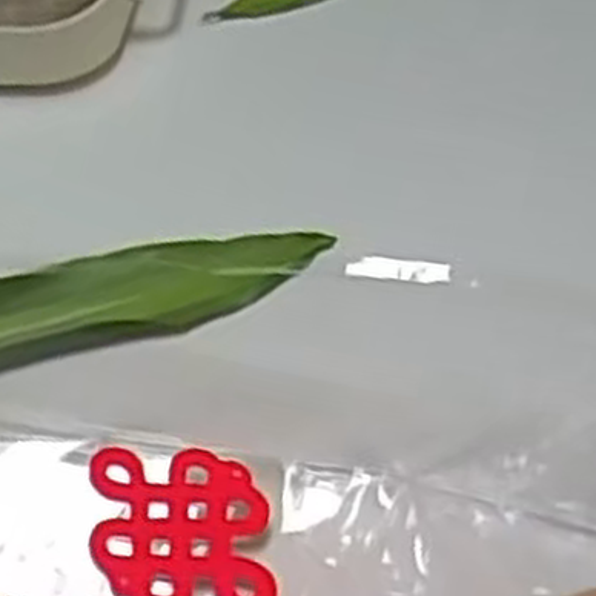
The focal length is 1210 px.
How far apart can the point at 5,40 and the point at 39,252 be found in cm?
18.3

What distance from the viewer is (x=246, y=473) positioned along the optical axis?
457 millimetres

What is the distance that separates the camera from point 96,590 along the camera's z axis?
42.9 cm

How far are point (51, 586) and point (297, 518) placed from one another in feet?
0.312

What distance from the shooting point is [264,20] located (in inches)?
26.41

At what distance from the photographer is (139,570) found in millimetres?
433

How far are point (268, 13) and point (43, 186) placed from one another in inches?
6.79

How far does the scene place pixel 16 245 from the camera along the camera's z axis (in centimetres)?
76.8

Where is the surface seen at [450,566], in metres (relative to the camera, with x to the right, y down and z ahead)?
(0.054, 0.096, 0.440)

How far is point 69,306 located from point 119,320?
0.072ft

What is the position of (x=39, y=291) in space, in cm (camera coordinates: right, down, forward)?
(-11.2, -0.3, 51.8)

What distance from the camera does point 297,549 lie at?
443 millimetres

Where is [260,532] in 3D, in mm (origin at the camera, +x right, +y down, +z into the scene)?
(-14, 86, 446)

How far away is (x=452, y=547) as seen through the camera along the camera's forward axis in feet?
1.462

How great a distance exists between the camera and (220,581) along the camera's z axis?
0.433 metres

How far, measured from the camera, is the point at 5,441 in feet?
1.546
